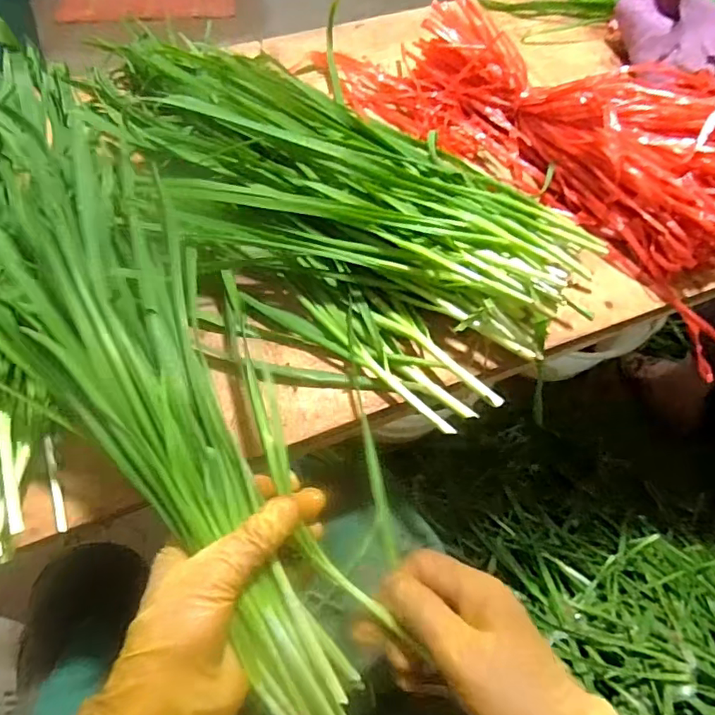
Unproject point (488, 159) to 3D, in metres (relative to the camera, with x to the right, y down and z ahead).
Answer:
(0.121, -0.186, 0.499)

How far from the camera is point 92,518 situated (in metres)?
0.325

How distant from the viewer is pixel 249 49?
563 mm

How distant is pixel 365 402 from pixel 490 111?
12.78 inches

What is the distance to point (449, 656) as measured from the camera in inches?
10.43

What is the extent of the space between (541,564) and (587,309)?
16.17 inches

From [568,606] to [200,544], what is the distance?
1.692 feet

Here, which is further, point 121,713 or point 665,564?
point 665,564

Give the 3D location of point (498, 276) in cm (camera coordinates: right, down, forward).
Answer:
(9.5, -5.6, 36.5)

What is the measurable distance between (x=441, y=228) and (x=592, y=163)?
0.170 m

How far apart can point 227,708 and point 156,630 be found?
0.171 ft

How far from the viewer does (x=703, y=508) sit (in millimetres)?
1022

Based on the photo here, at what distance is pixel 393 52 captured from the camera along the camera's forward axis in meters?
0.578

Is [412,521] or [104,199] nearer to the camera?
[104,199]

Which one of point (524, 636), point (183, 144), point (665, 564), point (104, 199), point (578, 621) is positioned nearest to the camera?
point (524, 636)

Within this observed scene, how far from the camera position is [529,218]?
0.421 metres

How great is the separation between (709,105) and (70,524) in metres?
0.553

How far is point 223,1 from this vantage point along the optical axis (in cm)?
179.3

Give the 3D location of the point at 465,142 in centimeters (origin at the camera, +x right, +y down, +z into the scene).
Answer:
(10.2, -20.6, 50.8)

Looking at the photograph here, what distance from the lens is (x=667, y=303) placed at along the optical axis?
432mm

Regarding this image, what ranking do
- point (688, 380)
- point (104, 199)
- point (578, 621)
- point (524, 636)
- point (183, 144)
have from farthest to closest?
point (688, 380) → point (578, 621) → point (183, 144) → point (104, 199) → point (524, 636)

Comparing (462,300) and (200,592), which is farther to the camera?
(462,300)

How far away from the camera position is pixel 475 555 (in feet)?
2.397
